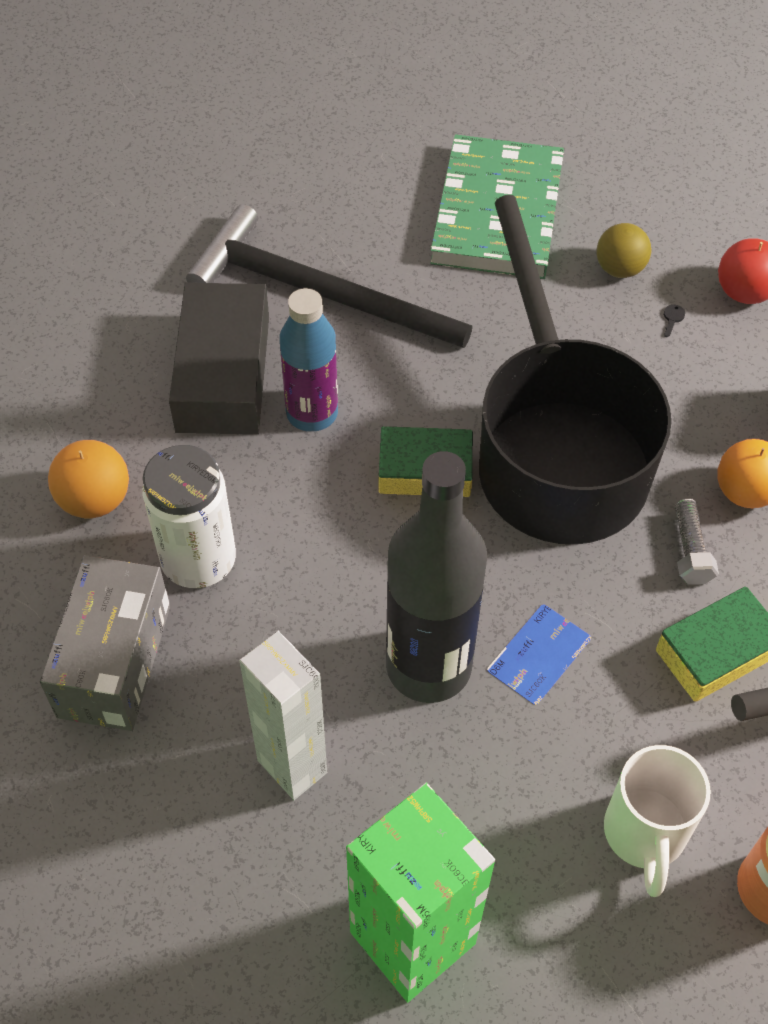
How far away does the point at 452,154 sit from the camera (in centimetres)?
151.7

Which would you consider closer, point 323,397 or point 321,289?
point 323,397

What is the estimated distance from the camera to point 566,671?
1.197 m

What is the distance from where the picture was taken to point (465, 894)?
2.989 ft

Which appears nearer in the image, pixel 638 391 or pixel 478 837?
pixel 478 837

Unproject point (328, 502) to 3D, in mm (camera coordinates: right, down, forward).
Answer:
(-52, -9, 1292)

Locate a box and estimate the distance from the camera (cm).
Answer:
[106,643], 112.8 cm

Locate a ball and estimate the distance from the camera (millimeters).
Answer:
[623, 250], 1403 millimeters

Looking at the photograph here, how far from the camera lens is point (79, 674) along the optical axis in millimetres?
1113

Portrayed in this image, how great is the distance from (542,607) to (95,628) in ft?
1.295

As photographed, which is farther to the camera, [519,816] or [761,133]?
[761,133]

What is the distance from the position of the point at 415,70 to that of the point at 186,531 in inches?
29.41

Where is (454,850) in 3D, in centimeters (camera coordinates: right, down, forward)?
(4.6, 22.3, 90.0)

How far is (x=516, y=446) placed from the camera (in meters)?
1.323

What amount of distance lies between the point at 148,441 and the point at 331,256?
29.9 cm

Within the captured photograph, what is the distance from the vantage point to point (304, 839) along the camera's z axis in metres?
1.114

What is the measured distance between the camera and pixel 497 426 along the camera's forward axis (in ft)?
4.376

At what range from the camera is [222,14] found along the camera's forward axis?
1678mm

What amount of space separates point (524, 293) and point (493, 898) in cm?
56.1
